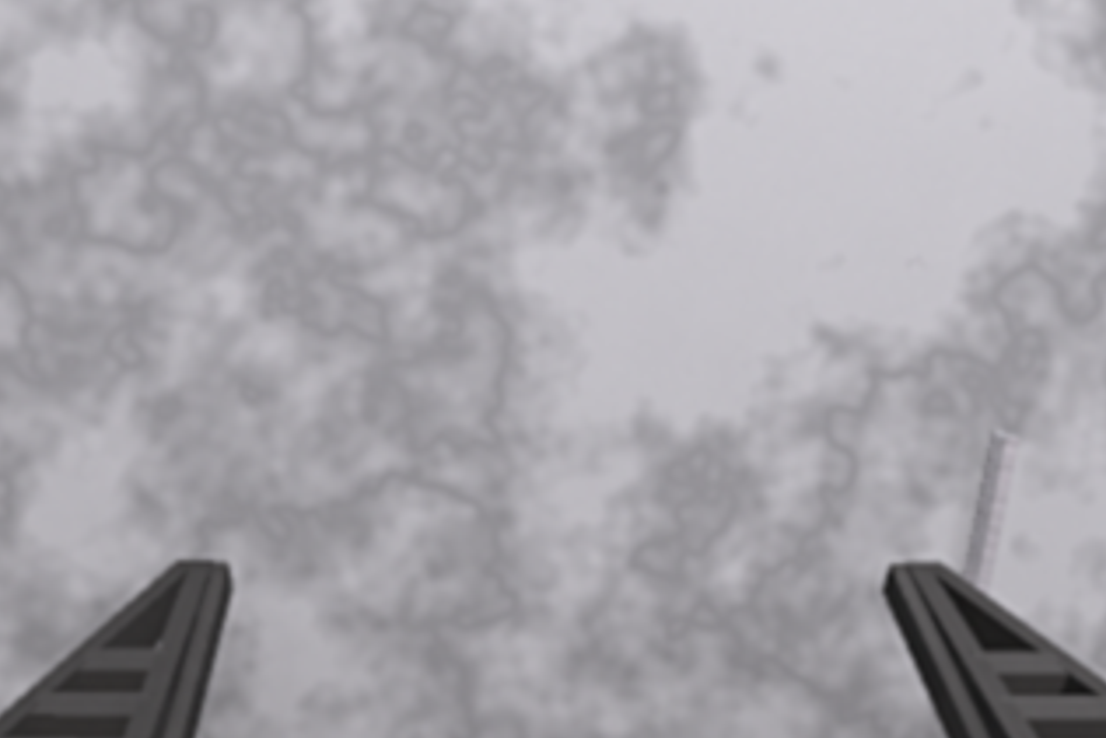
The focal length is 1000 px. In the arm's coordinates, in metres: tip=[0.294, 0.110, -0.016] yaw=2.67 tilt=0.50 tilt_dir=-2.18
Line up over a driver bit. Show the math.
Driver bit: at (992, 508)
Spot straight below the gripper: (516, 486)
Gap right in the image ≈ 0.074 m
Gap up in the image ≈ -0.004 m
Image right, in the arm's axes = (cos(yaw), sin(yaw)) = (cos(2.67), sin(2.67)) = (-0.891, 0.454)
Image up, in the arm's axes = (-sin(yaw), cos(yaw)) = (-0.454, -0.891)
Move = gap right · image right + gap up · image up = 0.074 · (-0.891, 0.454) + (-0.004) · (-0.454, -0.891) = (-0.064, 0.037) m
Target = tip + move = (0.294, 0.110) + (-0.064, 0.037) = (0.230, 0.147) m
Distance to move = √((-0.064)² + 0.037²) = 0.074 m
Lined up already (within 0.02 m)? 0.074 ≥ 0.02, so no
